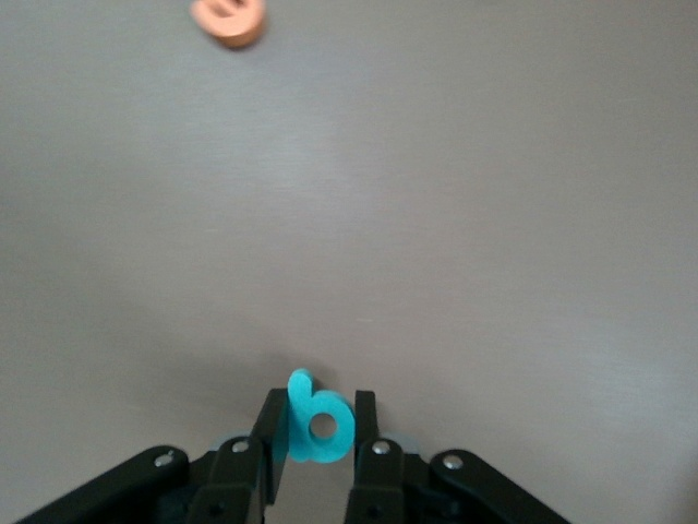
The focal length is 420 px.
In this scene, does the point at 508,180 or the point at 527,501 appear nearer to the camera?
the point at 527,501

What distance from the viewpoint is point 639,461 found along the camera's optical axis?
0.584 ft

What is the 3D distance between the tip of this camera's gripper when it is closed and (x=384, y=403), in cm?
2.8

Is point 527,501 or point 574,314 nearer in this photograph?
point 527,501

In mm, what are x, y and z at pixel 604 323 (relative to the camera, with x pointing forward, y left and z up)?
(181, -109, -26)

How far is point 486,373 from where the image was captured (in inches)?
7.02

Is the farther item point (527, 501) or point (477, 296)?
point (477, 296)

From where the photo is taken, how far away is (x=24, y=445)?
17.1 centimetres

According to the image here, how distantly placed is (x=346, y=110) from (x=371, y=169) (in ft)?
0.093

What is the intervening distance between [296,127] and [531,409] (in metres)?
0.157

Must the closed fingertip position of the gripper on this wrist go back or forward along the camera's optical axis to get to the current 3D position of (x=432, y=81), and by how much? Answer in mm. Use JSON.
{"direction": "forward", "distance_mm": 22}

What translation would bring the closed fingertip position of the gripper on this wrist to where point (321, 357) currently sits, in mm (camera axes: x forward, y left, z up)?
(13, 2, 21)

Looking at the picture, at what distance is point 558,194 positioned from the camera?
0.604 feet

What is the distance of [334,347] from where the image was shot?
0.581ft

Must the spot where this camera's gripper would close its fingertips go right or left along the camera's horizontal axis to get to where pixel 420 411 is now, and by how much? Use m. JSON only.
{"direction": "right", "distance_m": 0.040}

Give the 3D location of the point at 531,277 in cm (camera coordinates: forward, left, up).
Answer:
(18.1, -7.8, -0.6)

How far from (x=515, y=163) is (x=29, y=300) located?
8.46 inches

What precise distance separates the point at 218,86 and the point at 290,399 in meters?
0.134

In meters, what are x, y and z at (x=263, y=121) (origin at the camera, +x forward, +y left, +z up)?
(0.182, 0.038, 0.061)

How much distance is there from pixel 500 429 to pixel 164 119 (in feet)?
0.641

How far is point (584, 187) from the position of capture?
185 millimetres

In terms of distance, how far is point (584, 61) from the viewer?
188mm

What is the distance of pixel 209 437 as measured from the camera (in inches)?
6.81

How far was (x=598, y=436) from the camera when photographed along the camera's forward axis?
0.178m

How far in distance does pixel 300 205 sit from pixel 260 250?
2.6 cm
